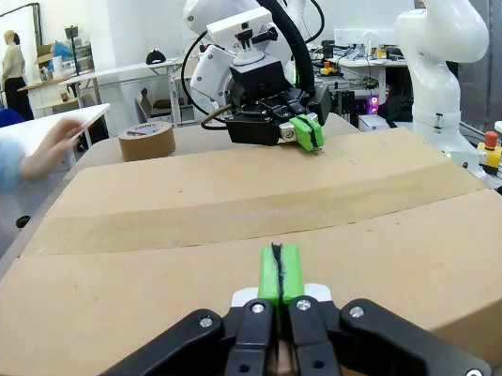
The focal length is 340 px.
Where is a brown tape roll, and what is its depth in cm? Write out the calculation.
Location: (146, 141)
Endpoints: (120, 145), (174, 137)
Apparent size = √((174 - 120)² + (145 - 137)²) = 55 px
Real size ≈ 10.4 cm
Distance = focal length · real size / apparent size = 340 · 10.4 / 55 = 64.3 cm
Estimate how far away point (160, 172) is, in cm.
28.7
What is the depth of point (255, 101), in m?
0.389
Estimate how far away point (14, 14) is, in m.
4.245
